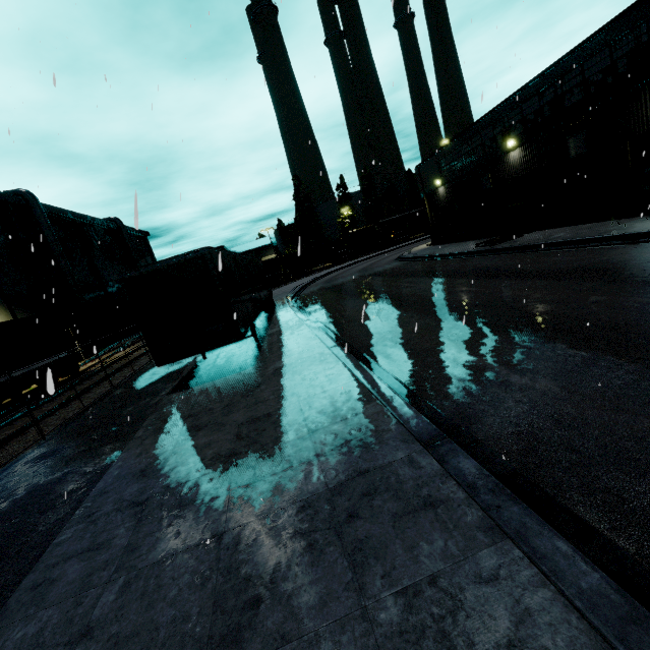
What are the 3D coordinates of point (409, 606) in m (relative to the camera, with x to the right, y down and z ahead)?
(0.61, 2.05, 2.37)

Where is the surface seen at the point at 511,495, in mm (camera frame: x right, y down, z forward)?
(1688, 1550, 2956)

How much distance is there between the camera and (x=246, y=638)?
250cm

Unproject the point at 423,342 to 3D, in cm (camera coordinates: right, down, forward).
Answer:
(250, 44, 825)

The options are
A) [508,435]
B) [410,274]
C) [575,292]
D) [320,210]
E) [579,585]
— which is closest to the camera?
[579,585]

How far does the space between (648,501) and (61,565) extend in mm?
6242

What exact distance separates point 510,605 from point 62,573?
470 centimetres

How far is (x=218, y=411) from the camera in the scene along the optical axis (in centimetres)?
723

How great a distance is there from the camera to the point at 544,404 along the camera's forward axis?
4502mm

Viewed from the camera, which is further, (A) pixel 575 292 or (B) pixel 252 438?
(A) pixel 575 292

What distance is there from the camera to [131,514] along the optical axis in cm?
450

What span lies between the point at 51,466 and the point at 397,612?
8.91 m

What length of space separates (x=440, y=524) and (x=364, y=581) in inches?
32.5

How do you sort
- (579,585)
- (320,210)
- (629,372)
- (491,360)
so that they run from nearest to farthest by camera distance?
(579,585), (629,372), (491,360), (320,210)

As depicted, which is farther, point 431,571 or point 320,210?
point 320,210

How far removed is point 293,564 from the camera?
2989 millimetres

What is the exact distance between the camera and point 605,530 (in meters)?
2.71

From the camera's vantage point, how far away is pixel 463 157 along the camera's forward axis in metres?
25.0

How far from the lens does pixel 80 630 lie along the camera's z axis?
9.84ft

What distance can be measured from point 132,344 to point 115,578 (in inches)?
1131

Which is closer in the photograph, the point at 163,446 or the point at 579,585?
the point at 579,585

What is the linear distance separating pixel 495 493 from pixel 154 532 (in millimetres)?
3930

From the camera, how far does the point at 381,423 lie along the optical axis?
15.7ft
